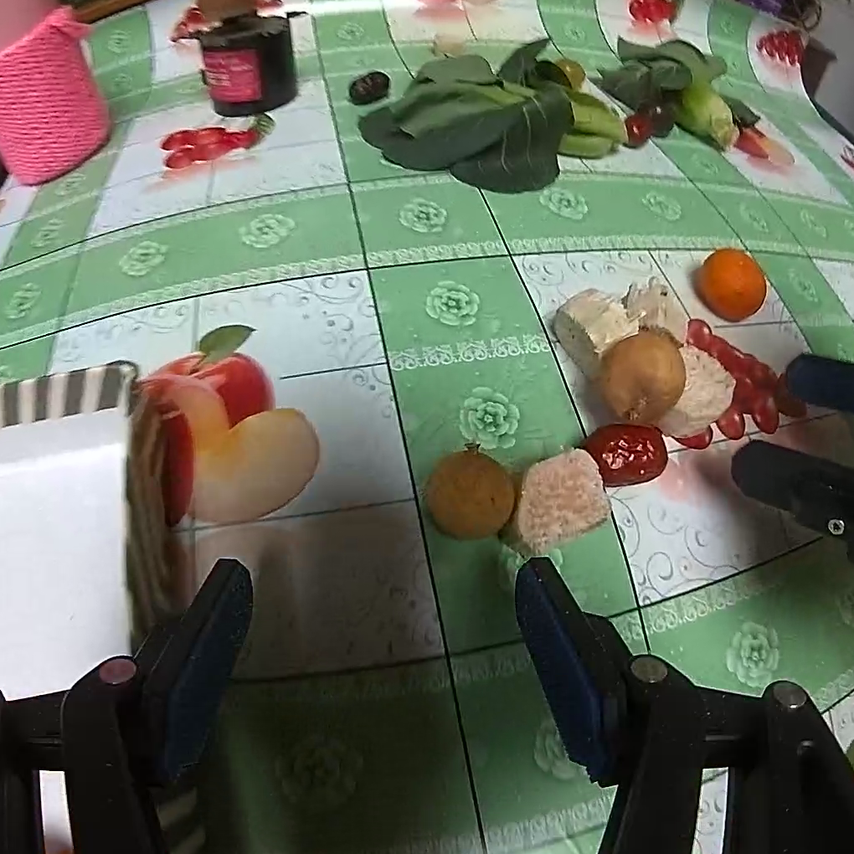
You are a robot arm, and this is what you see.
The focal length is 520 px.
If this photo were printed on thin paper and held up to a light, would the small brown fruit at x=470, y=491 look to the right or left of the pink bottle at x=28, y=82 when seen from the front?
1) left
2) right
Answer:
2
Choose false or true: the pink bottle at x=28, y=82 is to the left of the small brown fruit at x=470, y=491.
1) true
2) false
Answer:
1
